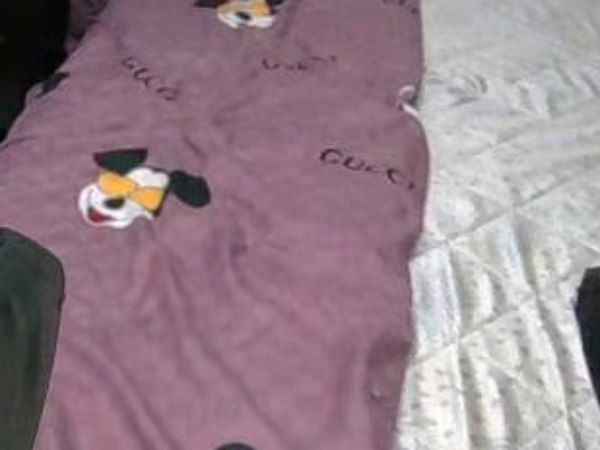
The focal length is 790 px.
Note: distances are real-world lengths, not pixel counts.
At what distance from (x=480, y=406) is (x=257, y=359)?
6.33 inches

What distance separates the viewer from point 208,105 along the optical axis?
34.43 inches

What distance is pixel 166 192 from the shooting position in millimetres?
739

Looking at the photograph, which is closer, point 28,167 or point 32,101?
point 28,167

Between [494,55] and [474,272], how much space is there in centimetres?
48.5

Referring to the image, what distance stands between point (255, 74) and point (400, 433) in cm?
52.7

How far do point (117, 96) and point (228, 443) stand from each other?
1.691ft

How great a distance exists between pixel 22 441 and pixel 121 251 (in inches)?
23.34

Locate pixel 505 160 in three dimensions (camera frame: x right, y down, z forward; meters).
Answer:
(0.214, -0.067, 0.848)

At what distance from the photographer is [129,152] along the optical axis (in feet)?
2.615

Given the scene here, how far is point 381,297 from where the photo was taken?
613 mm

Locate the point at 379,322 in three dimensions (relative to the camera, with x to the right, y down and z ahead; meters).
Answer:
(0.058, 0.073, 0.587)

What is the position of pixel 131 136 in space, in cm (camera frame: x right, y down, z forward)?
(-17.6, -9.1, 82.1)

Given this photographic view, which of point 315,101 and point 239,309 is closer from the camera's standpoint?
point 239,309

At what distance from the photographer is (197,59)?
96.7cm

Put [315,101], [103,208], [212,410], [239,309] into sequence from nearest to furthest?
[212,410]
[239,309]
[103,208]
[315,101]

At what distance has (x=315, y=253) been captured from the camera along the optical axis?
0.655 meters

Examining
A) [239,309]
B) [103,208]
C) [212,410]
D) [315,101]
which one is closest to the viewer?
[212,410]

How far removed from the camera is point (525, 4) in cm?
124.7

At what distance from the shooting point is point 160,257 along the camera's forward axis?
65.7 cm

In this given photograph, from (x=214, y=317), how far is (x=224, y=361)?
0.049 metres

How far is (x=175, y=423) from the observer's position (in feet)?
1.642

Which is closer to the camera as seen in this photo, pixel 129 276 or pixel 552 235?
pixel 129 276
